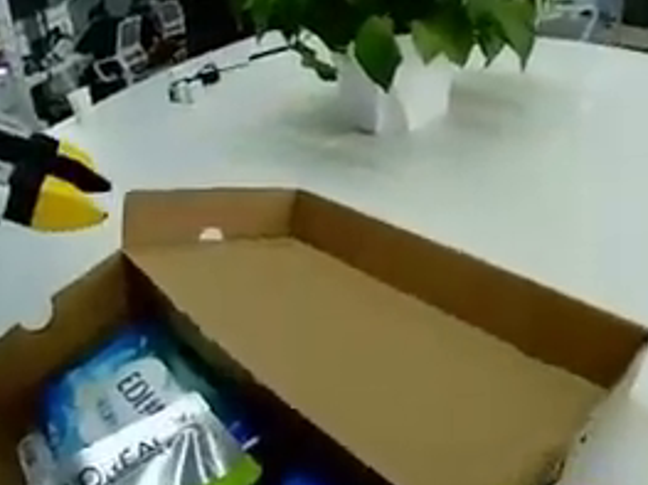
A string stretched from the spot at (405,171) to the spot at (466,104) would measure 20.9cm.
As for the spot at (405,171) and the spot at (173,249), the farther away is the spot at (405,171).
Of the spot at (609,444) and the spot at (149,284), the one farther from the camera is the spot at (149,284).
In the depth comparison of the spot at (585,87) and the spot at (107,45), the closer one is the spot at (585,87).
